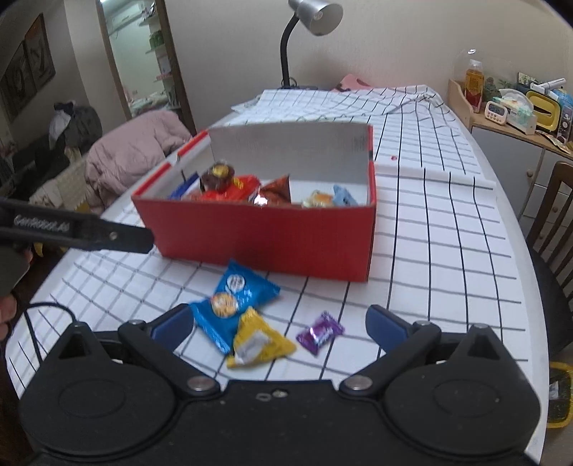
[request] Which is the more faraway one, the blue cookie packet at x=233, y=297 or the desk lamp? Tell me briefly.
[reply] The farther one is the desk lamp.
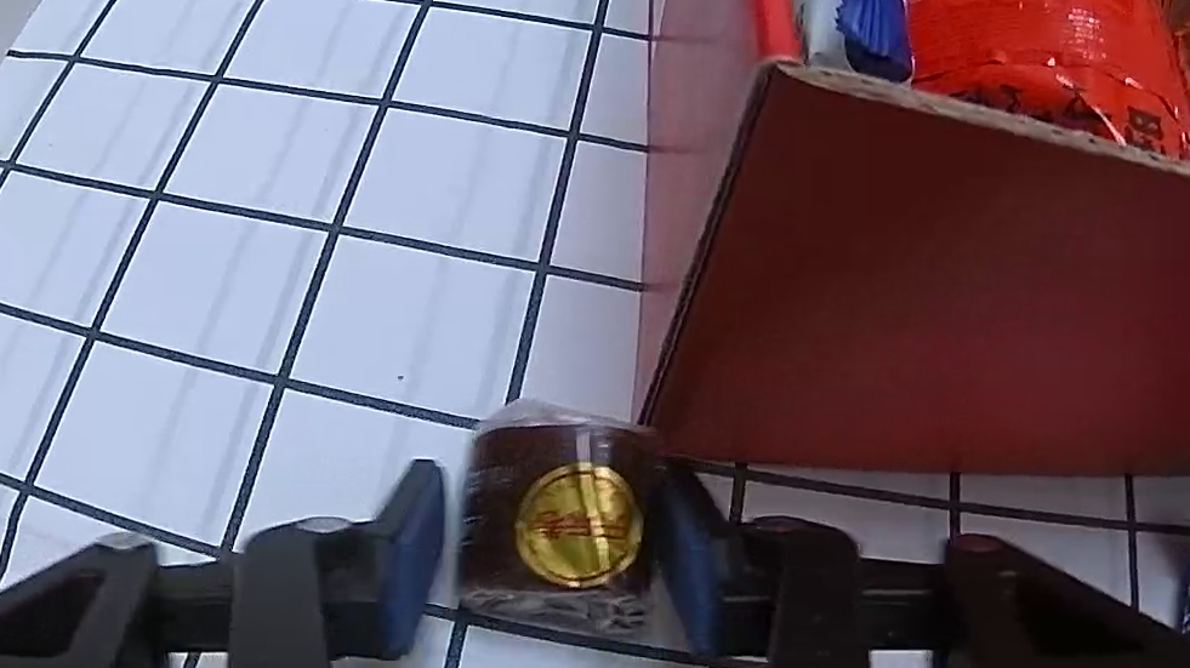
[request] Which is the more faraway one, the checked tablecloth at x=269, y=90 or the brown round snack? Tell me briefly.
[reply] The farther one is the checked tablecloth.
